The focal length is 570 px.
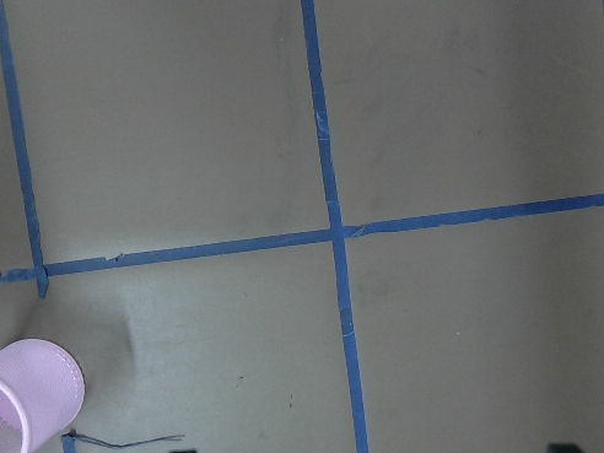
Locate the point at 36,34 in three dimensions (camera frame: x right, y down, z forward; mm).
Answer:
(-210, -151, 469)

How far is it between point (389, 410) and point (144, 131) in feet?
1.004

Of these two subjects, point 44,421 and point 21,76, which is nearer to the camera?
point 44,421

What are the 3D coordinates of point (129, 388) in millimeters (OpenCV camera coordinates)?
(-145, 136, 480)

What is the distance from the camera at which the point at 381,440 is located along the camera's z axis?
1.556ft

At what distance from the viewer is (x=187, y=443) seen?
0.481 m

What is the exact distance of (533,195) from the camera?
1.506 ft

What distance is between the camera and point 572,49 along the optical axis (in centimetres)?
45.2

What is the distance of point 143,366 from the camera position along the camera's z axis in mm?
479

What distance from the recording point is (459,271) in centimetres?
46.5

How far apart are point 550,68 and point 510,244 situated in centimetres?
14.4

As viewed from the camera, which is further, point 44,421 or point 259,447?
point 259,447

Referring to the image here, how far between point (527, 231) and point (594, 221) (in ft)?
0.183

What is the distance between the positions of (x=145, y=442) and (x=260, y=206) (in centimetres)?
22.3

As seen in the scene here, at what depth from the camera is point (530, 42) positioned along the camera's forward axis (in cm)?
45.3

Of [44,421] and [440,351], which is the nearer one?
[44,421]

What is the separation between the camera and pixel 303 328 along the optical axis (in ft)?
1.549

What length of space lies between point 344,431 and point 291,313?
0.111 meters

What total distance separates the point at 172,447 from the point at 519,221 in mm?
347

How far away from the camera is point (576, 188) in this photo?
0.457 meters

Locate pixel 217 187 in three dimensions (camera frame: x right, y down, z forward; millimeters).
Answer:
(-68, -32, 469)
